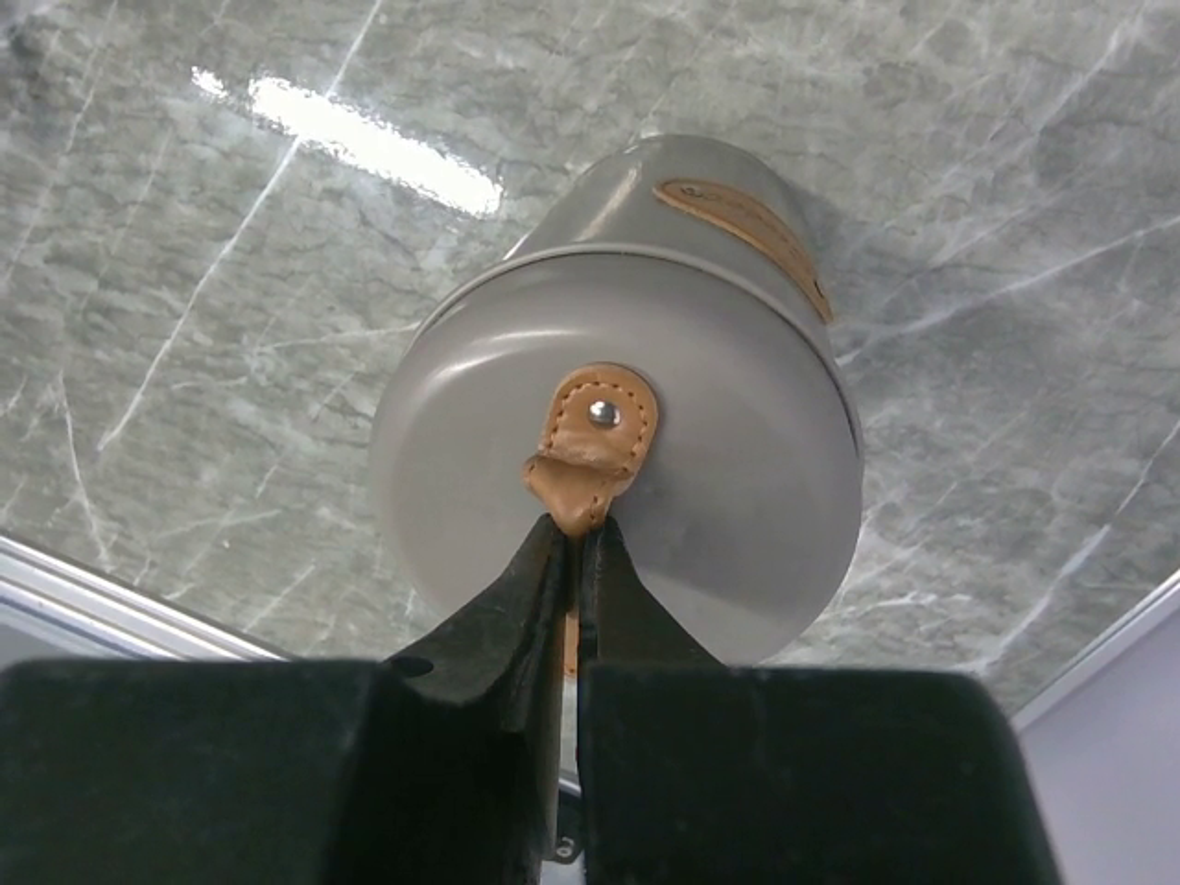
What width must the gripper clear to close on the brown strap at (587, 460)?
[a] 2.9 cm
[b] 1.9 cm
b

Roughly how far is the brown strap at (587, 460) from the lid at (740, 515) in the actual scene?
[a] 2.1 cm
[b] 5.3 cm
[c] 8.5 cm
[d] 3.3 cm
d

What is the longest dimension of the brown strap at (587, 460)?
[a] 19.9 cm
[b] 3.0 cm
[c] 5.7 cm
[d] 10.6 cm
b

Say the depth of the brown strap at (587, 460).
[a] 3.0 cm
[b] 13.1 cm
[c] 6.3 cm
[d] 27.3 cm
b

